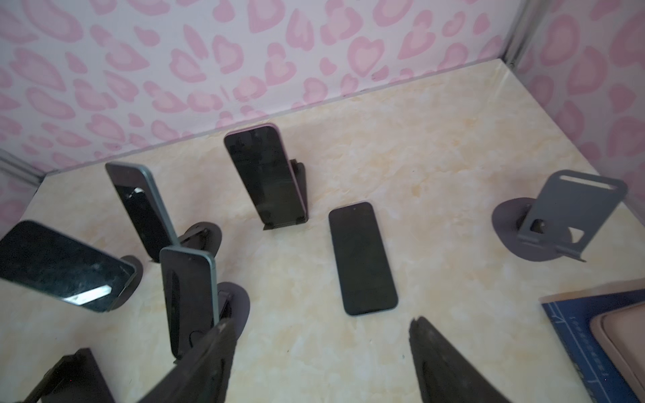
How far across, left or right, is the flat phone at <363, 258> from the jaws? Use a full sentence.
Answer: The horizontal offset in the image from the tool tip to the flat phone at <363, 258> is 6.3 cm to the right.
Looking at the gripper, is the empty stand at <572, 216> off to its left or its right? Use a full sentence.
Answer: The lateral correction needed for the empty stand at <572, 216> is to the right.
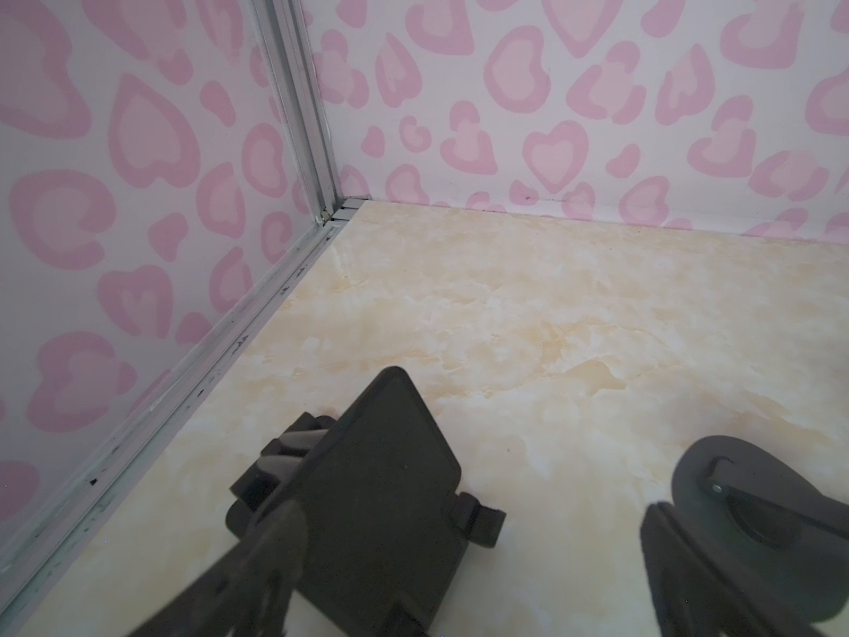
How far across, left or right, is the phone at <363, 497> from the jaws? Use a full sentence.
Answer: The horizontal offset in the image from the tool tip to the phone at <363, 497> is 3.7 cm to the left.
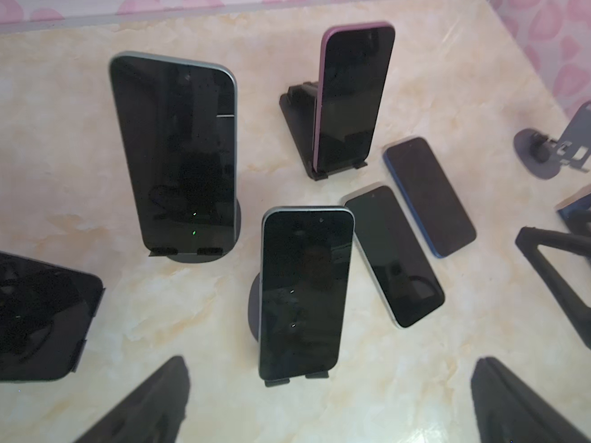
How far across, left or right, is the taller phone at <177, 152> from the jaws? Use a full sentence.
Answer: The horizontal offset in the image from the tool tip to the taller phone at <177, 152> is 10.2 cm to the left.
